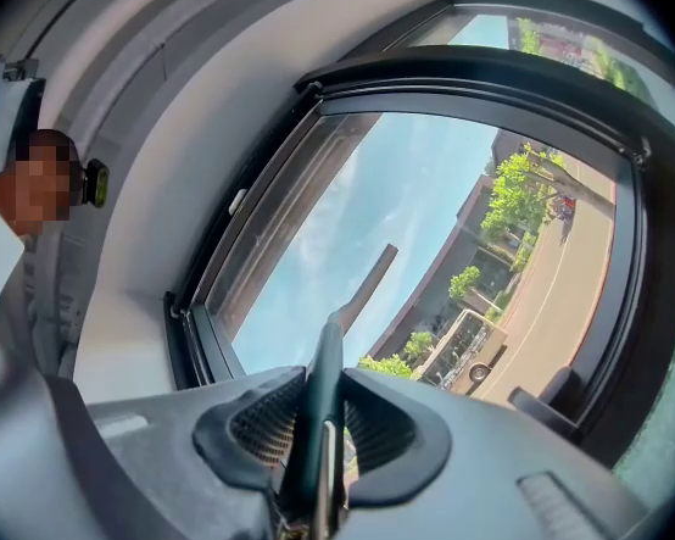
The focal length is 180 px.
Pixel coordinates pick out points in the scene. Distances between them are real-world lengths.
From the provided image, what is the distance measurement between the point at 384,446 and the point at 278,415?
0.160 feet

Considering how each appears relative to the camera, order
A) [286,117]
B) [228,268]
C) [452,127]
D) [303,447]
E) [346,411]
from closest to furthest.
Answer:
[303,447] < [346,411] < [452,127] < [286,117] < [228,268]

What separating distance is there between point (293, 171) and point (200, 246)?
13.08 inches

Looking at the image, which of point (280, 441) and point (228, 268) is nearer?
point (280, 441)

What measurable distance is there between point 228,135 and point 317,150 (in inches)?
10.31

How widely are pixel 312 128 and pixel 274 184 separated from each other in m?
0.210

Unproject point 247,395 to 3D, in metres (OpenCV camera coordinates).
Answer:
(-0.034, 0.048, 0.058)

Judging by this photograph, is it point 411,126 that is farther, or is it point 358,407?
point 411,126

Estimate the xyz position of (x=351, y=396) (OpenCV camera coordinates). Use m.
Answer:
(0.008, 0.065, 0.084)

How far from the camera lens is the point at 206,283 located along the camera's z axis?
0.488 meters

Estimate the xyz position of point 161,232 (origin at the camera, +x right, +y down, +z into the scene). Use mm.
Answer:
(-521, -122, 421)

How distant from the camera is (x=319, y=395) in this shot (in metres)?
0.086

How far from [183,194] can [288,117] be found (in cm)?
35.8

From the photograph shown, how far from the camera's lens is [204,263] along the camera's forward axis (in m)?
0.435

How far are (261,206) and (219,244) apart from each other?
0.508 feet

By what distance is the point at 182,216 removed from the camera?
0.446 m

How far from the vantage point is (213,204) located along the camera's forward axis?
0.495 metres

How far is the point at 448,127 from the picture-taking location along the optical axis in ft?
0.943

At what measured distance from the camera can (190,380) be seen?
321 mm

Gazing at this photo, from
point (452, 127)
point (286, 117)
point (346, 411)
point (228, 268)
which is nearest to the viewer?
point (346, 411)

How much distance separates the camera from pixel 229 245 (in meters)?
0.481

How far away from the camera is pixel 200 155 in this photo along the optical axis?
40.1 centimetres

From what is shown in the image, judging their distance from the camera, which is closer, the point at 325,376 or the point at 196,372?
the point at 325,376
